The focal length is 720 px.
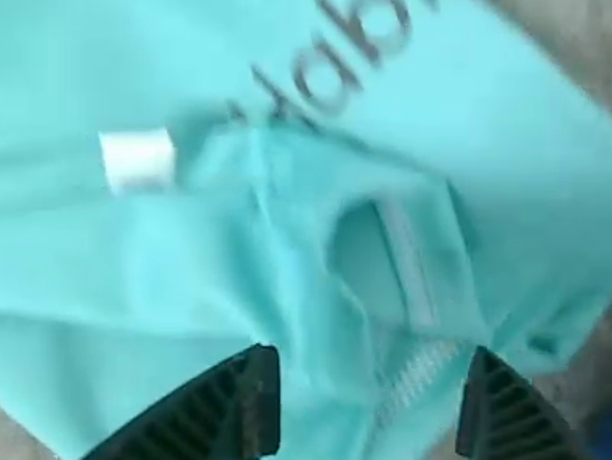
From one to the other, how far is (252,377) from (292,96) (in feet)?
0.239

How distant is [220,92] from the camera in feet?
0.547

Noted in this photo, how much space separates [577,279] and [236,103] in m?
0.092

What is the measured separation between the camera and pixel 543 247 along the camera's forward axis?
172mm

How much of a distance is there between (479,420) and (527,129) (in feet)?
0.265

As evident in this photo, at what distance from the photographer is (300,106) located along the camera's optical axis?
0.167 metres

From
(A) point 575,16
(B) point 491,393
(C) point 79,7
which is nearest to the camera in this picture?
(B) point 491,393

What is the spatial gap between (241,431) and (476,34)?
0.103 meters

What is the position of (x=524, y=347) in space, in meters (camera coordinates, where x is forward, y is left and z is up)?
(0.173, -0.053, -0.028)

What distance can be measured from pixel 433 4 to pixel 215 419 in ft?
0.346

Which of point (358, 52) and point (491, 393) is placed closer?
point (491, 393)

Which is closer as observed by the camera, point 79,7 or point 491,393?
point 491,393

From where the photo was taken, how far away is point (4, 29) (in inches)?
6.35

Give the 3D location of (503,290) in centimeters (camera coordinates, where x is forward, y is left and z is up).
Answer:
(17.3, -4.8, -1.5)

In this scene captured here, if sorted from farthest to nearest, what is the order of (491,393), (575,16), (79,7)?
1. (575,16)
2. (79,7)
3. (491,393)

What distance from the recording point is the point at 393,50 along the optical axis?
6.50 inches

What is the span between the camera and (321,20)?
165 mm

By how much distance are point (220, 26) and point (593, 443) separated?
0.150 meters

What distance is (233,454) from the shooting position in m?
0.112

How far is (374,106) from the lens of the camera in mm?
167

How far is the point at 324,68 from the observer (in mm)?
166

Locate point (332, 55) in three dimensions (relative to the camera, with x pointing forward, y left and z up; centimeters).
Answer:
(16.6, -0.6, 4.0)
